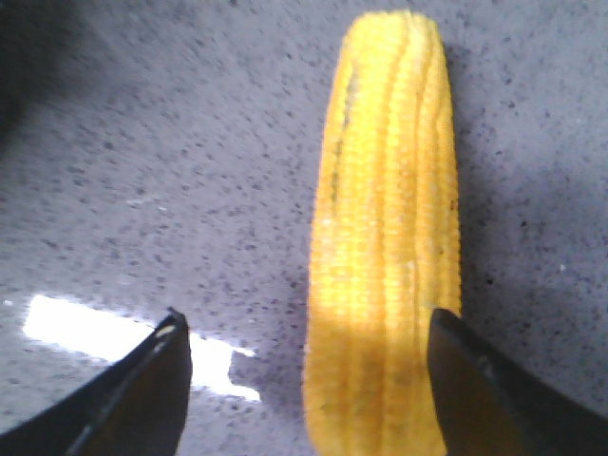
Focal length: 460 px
| depth of point [366, 78] | 0.16 m. |
| point [548, 320] camera distance | 0.18 m. |
| point [153, 262] depth | 0.20 m. |
| camera depth of point [308, 156] | 0.20 m. |
| camera-to-point [501, 228] distance | 0.19 m. |
| far object point [201, 294] vs point [479, 341] | Point [201, 294]. |
